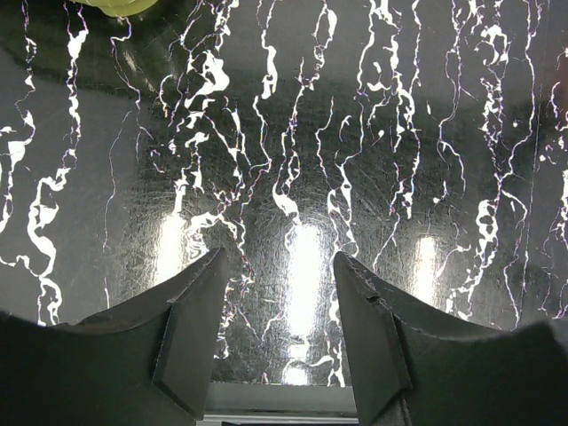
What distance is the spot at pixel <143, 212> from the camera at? Roughly 0.317 m.
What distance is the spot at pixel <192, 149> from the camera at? Roughly 0.324 m.
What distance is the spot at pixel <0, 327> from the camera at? Roughly 0.039 m.
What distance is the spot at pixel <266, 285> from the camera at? Roughly 0.332 m.
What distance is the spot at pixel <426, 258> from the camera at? Roughly 0.356 m.
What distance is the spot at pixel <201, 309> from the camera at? Roughly 0.107 m.
